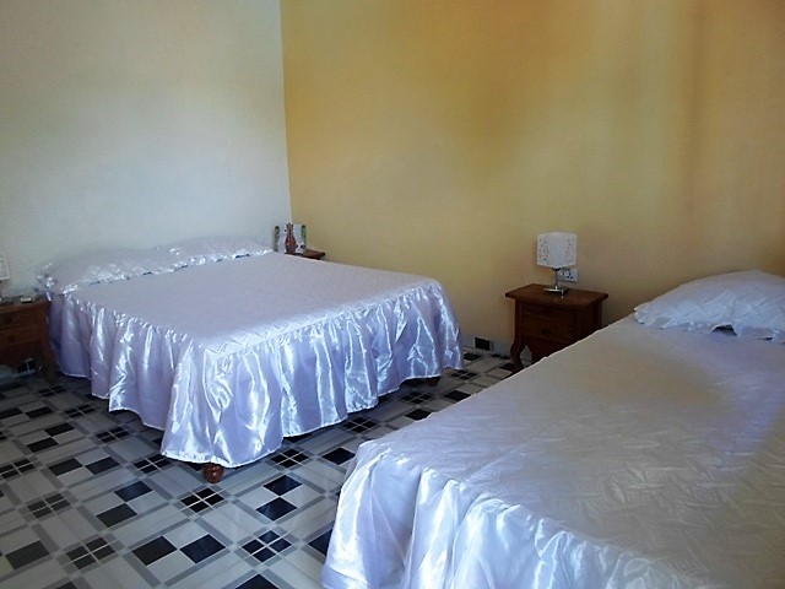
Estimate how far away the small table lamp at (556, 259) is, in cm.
323.7
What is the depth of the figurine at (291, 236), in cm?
477.9
